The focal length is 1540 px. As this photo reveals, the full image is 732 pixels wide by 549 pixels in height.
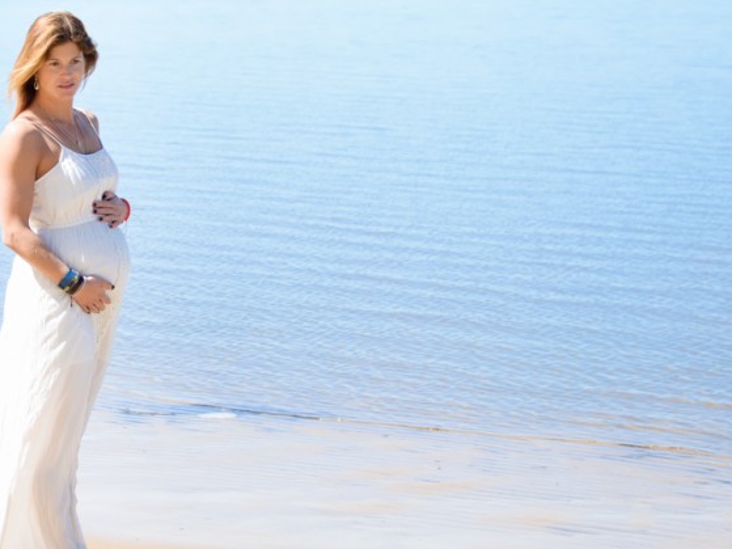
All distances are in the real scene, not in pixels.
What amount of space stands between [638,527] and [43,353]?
3.04 meters

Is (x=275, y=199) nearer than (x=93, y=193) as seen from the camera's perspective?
No

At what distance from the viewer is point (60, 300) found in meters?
5.35

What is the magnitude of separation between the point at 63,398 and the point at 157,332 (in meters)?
5.63

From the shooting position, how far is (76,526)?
18.4 feet

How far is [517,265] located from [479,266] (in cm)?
34

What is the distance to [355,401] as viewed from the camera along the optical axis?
9.33 meters

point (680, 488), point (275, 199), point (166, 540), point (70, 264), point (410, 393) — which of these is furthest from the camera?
point (275, 199)

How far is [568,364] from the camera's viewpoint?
10273 millimetres

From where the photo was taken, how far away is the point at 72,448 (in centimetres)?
547

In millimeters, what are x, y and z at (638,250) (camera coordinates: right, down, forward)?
(2449, -216, 14091)

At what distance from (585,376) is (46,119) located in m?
5.41

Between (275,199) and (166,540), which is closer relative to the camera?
(166,540)

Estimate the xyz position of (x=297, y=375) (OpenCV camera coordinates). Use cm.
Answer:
(-44, 64, 991)

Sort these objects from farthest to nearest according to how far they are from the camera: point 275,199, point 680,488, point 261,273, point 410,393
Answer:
point 275,199
point 261,273
point 410,393
point 680,488

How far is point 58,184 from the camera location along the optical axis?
5312 mm

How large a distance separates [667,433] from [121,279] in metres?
4.29

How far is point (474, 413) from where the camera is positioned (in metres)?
9.13

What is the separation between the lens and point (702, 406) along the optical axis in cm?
937

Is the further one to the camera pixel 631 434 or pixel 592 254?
pixel 592 254

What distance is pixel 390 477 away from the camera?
774 centimetres

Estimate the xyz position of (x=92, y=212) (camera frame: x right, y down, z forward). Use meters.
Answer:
(-0.98, -0.22, 5.47)

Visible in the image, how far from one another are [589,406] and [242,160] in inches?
430
